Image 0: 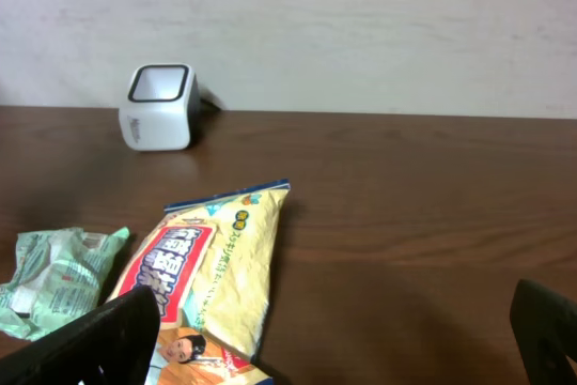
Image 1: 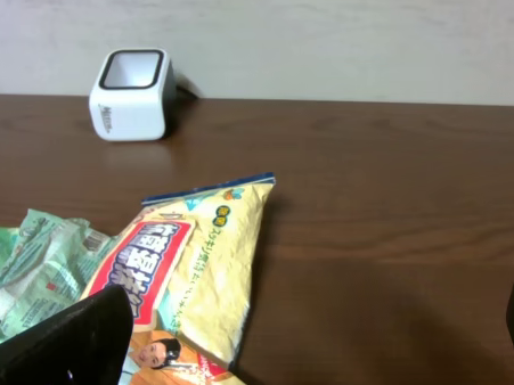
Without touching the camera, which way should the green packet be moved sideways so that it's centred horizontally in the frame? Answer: Right.
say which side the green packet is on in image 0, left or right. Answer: Left.
